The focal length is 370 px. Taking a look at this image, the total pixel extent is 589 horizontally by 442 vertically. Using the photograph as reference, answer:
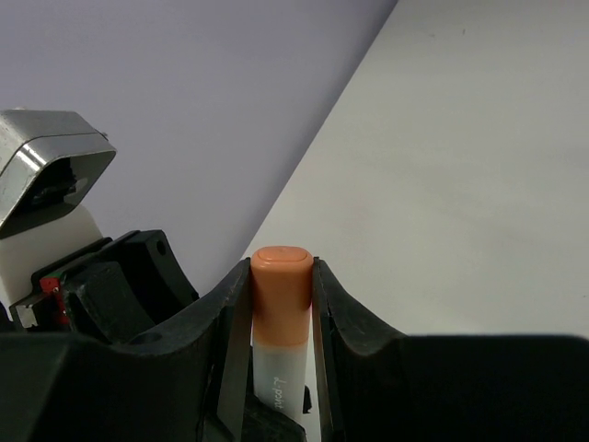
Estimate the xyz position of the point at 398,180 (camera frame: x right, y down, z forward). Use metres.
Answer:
(0.115, -0.048, 0.409)

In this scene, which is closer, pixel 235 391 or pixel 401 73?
pixel 235 391

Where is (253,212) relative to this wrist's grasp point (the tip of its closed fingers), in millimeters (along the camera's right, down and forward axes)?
(-68, -39, 471)

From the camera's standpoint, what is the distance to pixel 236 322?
96 mm

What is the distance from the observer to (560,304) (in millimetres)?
249

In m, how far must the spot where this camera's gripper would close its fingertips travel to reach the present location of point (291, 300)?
0.02

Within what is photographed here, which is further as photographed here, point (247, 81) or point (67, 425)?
point (247, 81)

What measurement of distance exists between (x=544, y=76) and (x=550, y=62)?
0.054 ft

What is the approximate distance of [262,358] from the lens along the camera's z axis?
0.15 m

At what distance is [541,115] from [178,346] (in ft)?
1.21

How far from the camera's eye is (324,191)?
0.50 metres

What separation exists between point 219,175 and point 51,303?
448 millimetres

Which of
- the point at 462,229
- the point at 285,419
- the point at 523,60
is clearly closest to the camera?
the point at 285,419

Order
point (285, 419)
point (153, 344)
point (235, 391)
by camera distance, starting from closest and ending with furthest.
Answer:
point (153, 344) < point (235, 391) < point (285, 419)

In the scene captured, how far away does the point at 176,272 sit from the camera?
185 mm

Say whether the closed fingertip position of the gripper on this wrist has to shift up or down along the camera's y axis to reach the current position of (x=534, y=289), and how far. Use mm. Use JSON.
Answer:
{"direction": "down", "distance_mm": 29}

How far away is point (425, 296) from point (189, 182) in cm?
38.1

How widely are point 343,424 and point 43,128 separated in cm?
13.8

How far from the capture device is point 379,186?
42.8cm

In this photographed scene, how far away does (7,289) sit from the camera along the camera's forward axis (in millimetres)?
132

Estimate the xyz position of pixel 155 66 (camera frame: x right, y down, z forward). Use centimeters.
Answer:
(-18.8, -21.0, 48.4)

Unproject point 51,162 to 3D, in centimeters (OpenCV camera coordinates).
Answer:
(-8.6, -2.1, 12.6)

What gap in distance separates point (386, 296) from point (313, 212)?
181 millimetres

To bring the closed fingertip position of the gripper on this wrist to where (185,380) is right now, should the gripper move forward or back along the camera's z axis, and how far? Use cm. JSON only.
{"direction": "back", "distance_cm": 9.4}

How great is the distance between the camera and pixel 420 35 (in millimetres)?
501

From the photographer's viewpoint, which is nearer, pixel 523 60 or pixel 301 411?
pixel 301 411

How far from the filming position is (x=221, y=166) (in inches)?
22.38
